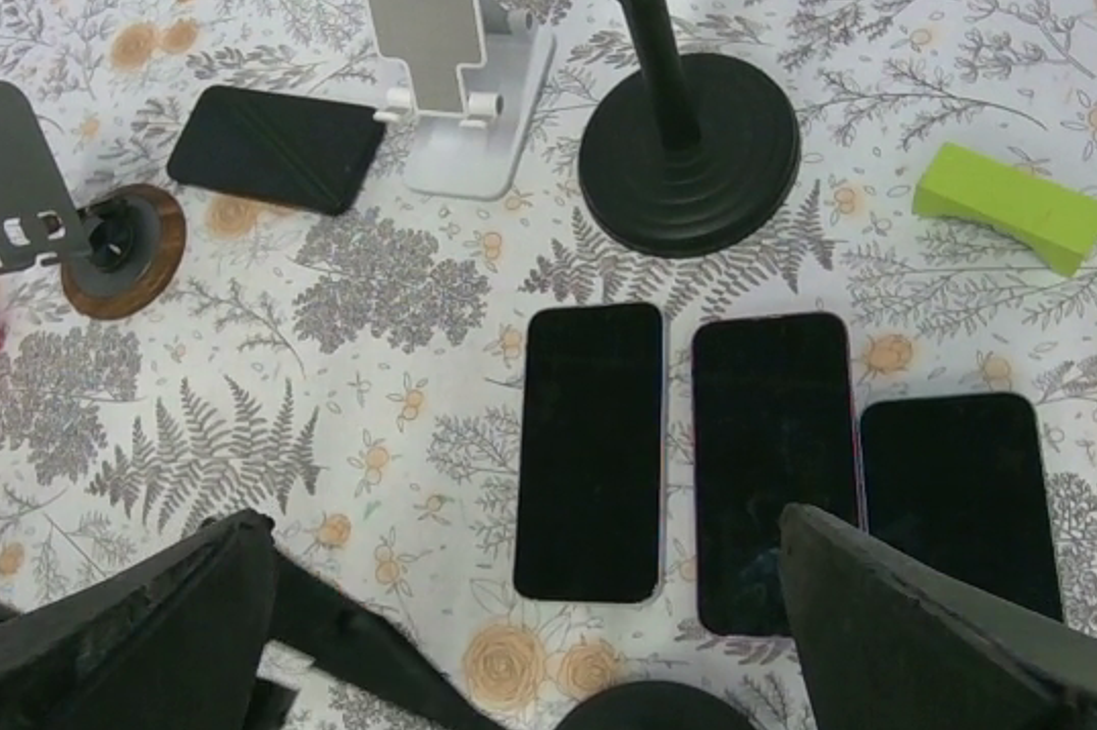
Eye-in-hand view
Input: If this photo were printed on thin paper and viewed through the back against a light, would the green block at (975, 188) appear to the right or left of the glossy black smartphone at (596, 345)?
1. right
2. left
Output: 2. left
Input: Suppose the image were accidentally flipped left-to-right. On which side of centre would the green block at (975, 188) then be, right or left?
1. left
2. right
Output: 1. left
